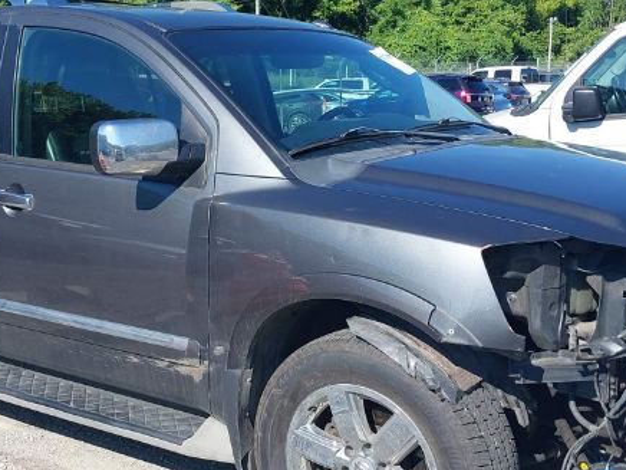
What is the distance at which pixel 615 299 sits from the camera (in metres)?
3.06

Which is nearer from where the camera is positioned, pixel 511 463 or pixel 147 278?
pixel 511 463

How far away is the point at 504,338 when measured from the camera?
2936 millimetres

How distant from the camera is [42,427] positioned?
490 cm

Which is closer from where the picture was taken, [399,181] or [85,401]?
[399,181]

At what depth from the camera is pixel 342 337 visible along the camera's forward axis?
10.8ft

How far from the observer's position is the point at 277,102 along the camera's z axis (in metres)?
3.92

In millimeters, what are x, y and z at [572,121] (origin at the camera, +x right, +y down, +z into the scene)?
(1981, -867, 7885)

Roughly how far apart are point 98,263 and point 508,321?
5.46 ft

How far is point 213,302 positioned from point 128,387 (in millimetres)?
665

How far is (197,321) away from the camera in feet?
11.9

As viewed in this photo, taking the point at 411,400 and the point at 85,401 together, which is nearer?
the point at 411,400

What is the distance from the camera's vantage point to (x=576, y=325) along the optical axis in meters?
3.10

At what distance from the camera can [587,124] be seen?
8.09m

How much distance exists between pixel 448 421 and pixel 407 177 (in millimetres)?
850

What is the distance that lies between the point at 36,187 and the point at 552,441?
2.23 meters

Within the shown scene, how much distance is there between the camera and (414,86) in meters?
4.63

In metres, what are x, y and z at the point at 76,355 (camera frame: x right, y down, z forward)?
(-0.97, 0.50, 4.05)

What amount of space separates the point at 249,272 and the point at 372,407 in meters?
0.62

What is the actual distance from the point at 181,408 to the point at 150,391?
0.47 ft

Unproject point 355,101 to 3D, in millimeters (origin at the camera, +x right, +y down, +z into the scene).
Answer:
(172, -552, 4191)
